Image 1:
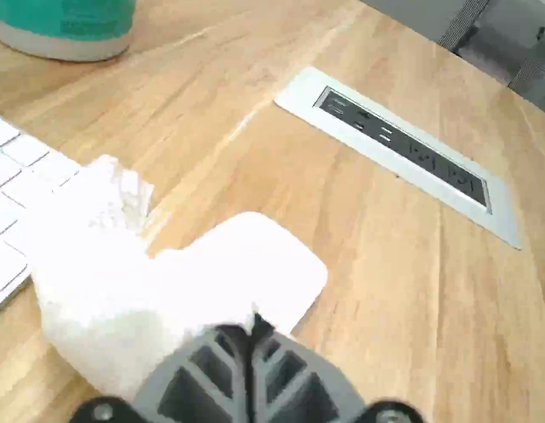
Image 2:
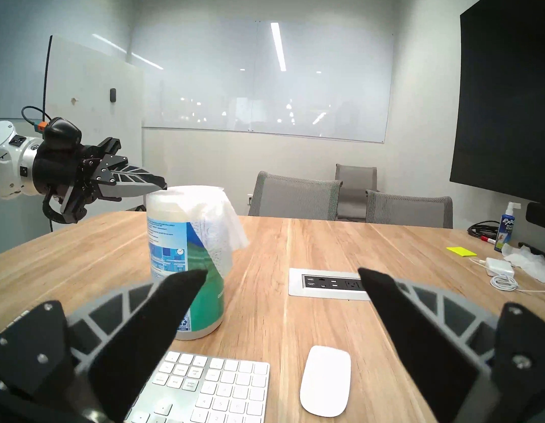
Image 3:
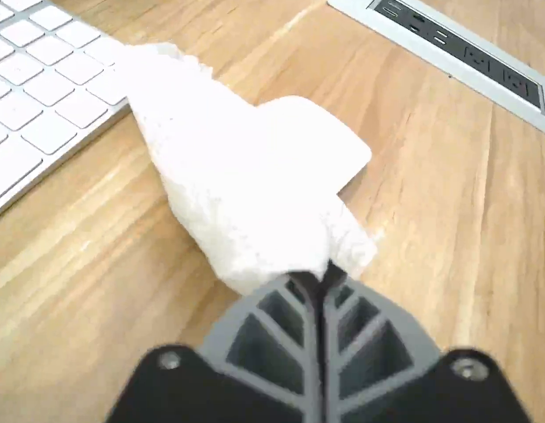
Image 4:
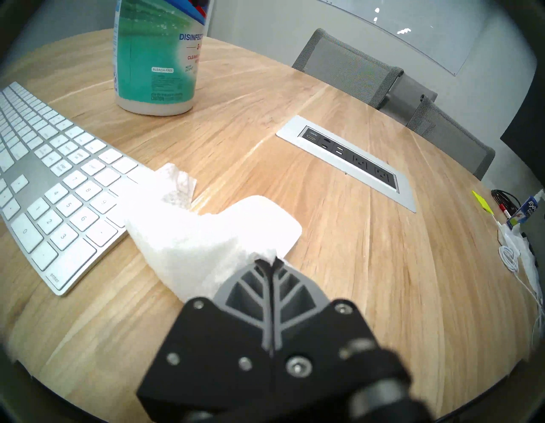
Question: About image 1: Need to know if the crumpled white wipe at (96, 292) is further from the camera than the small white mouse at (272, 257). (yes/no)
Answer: No.

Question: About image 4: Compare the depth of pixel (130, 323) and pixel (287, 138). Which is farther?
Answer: pixel (287, 138)

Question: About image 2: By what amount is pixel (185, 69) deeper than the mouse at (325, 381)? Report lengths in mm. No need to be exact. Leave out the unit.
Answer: 2333

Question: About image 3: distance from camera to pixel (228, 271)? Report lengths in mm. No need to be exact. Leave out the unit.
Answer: 135

